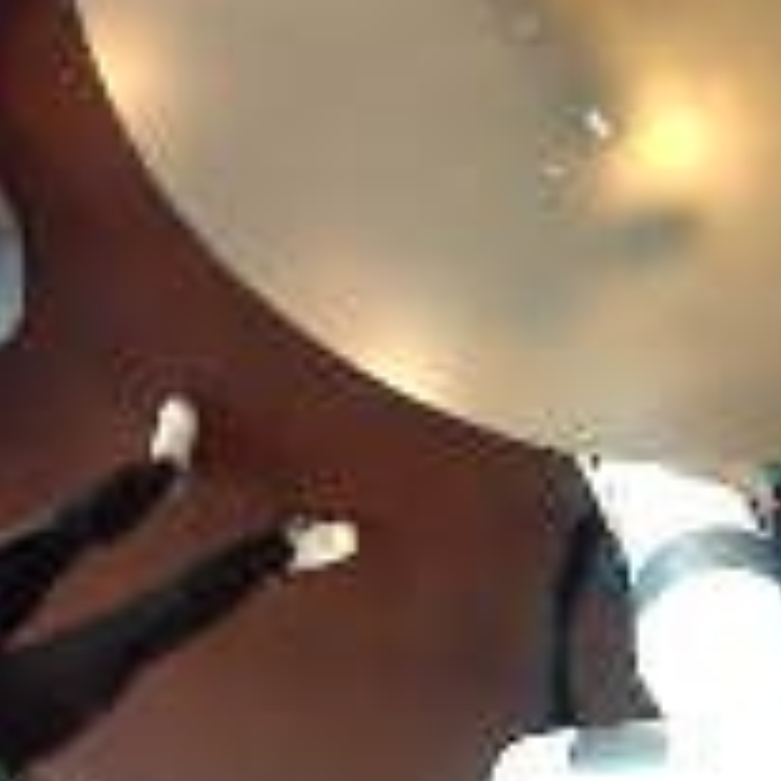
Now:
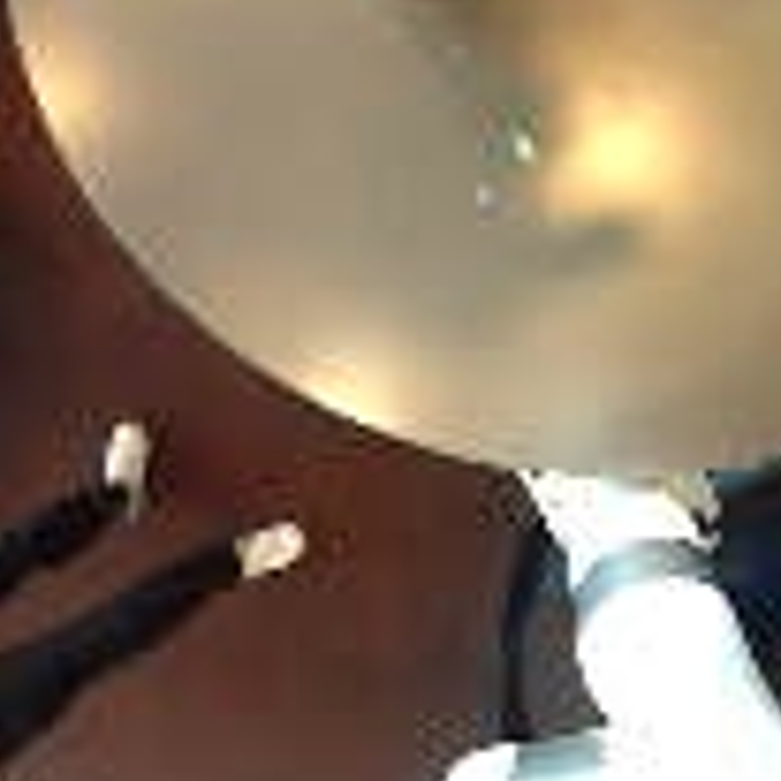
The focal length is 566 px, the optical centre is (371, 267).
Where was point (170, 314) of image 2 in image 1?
[223, 294]
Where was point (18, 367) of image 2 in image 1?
[74, 344]
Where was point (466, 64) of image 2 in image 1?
[534, 38]
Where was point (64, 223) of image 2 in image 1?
[120, 203]
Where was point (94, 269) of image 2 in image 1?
[149, 248]
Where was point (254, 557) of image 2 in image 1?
[298, 537]
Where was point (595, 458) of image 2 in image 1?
[657, 448]
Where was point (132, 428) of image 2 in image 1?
[179, 404]
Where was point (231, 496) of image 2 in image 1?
[284, 481]
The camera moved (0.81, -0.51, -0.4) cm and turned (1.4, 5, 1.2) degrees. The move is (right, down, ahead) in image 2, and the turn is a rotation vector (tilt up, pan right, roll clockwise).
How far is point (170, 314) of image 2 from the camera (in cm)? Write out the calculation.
In image 1: (223, 294)
Lens distortion: small
With the camera's turn undone = (223, 294) rotated by (-1.4, -5, -1.2) degrees = (169, 313)
Disparity in x = 169 − 170 = -1 px, too small to triangulate
Depth by eye ≈ 131.0 cm
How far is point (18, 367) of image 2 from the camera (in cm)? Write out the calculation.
In image 1: (74, 344)
Lens distortion: too large to triangulate
Depth by eye ≈ 143.2 cm
